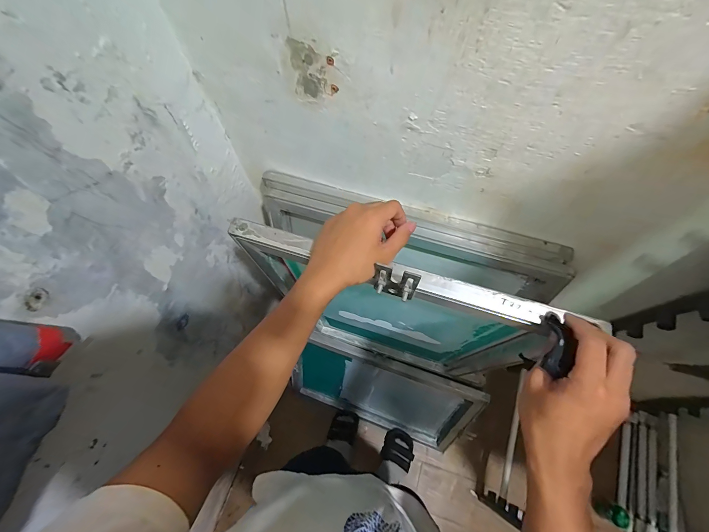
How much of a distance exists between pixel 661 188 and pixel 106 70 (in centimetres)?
77.6

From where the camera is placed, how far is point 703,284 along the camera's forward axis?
1.791 feet

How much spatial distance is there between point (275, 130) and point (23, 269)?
44.9 cm

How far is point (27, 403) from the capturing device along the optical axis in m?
0.33

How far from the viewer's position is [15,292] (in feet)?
1.17

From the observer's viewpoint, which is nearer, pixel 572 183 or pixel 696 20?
pixel 696 20

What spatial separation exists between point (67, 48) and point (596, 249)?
856 mm

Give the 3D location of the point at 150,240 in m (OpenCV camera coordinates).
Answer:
(-0.357, -0.044, 0.527)

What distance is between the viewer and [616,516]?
109.9 centimetres

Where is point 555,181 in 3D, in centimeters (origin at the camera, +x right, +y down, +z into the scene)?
(31.7, -13.3, 47.4)

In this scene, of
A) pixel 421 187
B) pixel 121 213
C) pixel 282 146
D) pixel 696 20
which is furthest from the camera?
pixel 282 146

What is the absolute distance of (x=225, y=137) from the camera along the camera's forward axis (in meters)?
0.64

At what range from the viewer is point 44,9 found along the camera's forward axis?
31.7cm

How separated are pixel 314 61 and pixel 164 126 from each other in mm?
274

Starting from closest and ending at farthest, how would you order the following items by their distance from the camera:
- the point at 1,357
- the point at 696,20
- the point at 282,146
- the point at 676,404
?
the point at 696,20 → the point at 1,357 → the point at 282,146 → the point at 676,404

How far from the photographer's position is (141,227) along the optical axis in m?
0.50

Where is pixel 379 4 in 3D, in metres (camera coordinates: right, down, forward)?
(0.029, -0.302, 0.349)

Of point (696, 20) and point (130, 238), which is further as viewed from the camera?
point (130, 238)

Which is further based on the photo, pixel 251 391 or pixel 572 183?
pixel 572 183

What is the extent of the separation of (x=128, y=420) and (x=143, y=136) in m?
0.52

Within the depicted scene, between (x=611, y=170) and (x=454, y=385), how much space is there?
0.72 m

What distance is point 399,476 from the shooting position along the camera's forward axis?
45.44 inches

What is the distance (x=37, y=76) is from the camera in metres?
0.34
